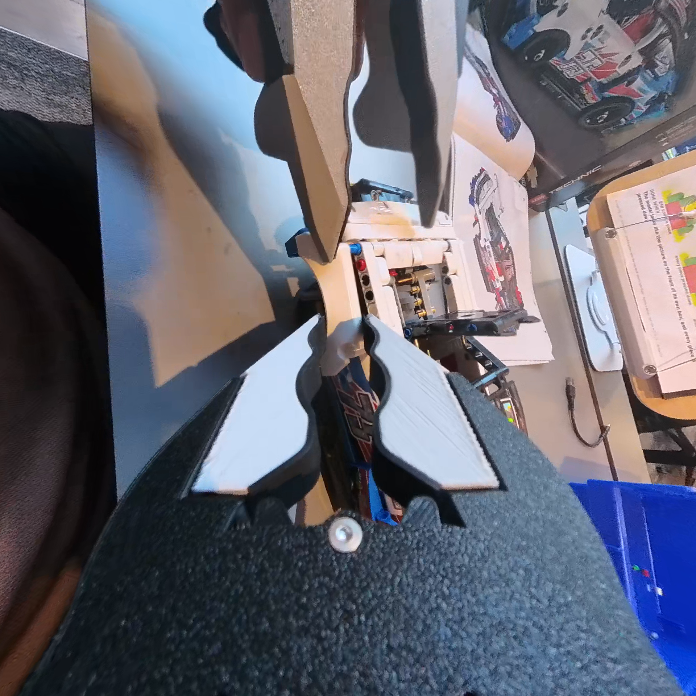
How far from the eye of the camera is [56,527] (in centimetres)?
11.9

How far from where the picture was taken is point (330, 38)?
9.5cm

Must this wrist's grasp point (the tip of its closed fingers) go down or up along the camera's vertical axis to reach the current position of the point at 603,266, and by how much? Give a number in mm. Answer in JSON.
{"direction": "up", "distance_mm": 103}

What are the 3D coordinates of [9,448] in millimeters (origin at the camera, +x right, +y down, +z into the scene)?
(-120, 36, 104)

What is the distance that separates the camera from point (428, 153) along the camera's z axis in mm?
146

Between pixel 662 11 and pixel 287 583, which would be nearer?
pixel 287 583

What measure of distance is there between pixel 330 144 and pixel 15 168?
0.267m

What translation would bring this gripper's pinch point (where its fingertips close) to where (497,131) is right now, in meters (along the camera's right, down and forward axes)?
(0.184, -0.250, 0.204)

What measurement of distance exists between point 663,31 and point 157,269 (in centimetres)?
55.9

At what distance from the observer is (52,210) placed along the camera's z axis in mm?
227

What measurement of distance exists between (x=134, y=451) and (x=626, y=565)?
0.436m

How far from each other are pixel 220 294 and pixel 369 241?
9.1cm

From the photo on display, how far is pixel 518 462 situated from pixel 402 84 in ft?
0.541

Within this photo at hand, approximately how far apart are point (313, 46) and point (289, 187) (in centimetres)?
12.6

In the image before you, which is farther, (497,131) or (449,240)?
(497,131)

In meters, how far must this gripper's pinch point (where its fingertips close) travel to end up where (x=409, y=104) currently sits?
0.108

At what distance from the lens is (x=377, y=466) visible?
0.249 feet

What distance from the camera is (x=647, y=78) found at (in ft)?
1.071

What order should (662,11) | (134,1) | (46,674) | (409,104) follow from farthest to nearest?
(662,11) → (134,1) → (409,104) → (46,674)

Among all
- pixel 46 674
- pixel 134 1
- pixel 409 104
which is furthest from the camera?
pixel 134 1

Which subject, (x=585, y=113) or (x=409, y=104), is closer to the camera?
(x=409, y=104)

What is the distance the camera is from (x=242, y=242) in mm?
185

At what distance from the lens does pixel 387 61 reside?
136mm

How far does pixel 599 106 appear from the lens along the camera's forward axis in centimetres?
36.2

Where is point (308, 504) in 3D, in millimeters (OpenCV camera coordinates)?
(-24, 95, 177)

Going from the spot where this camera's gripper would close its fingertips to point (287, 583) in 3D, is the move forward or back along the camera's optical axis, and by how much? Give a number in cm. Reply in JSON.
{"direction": "back", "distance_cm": 10.7}

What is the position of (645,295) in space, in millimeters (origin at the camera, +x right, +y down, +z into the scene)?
(402, -70, 395)
